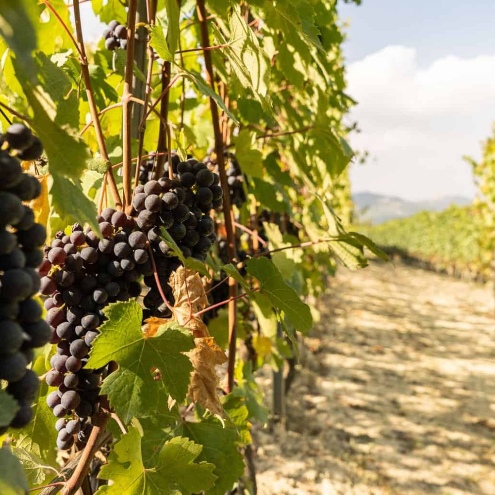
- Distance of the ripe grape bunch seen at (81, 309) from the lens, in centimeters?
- Its depth is about 57.7 centimeters.
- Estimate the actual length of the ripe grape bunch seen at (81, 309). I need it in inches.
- Estimated 7.6 inches.
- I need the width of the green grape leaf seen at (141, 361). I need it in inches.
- Close to 3.4 inches.
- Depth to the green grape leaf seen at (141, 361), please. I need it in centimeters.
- Estimated at 55.3 centimeters.
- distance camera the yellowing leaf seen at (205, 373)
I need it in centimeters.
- Its depth is about 60.0 centimeters.
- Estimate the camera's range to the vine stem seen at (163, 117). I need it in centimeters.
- About 70.5 centimeters from the camera.
